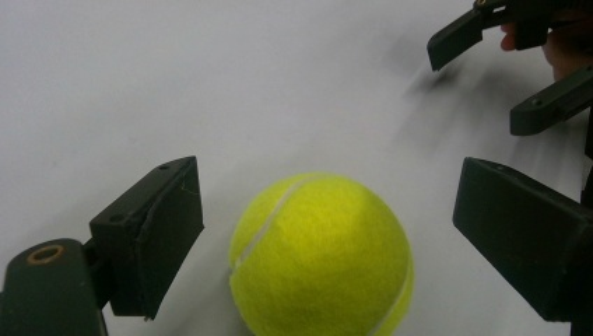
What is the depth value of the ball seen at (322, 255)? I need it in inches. 3 inches.
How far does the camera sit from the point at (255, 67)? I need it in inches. 8 inches.
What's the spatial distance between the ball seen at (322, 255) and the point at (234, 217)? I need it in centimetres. 7 centimetres.
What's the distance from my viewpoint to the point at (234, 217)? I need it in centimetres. 15 centimetres.
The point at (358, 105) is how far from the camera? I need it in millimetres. 208 millimetres.
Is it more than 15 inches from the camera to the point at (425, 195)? No.
